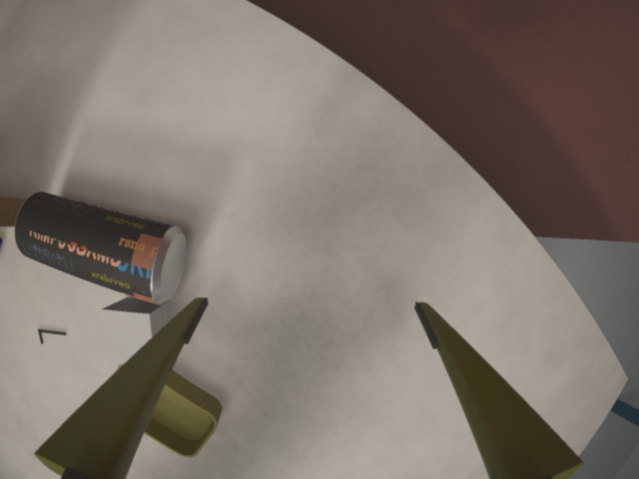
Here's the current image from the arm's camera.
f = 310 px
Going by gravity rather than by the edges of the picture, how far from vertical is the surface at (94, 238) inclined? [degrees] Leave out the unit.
70
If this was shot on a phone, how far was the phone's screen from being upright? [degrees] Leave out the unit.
83
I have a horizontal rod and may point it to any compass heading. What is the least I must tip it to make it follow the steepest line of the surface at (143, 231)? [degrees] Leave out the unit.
50
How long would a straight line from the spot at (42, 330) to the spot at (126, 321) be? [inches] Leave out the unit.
5.2
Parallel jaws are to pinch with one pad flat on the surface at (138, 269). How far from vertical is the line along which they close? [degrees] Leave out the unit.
4
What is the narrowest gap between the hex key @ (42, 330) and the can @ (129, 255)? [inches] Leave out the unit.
2.7
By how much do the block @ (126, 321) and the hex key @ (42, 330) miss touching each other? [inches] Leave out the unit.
2.8
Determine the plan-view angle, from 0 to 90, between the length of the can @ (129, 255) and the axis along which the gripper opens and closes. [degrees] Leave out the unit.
12
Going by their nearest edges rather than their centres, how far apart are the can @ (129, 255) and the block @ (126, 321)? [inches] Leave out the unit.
0.2
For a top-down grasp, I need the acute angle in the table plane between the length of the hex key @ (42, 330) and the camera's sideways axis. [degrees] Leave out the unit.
2
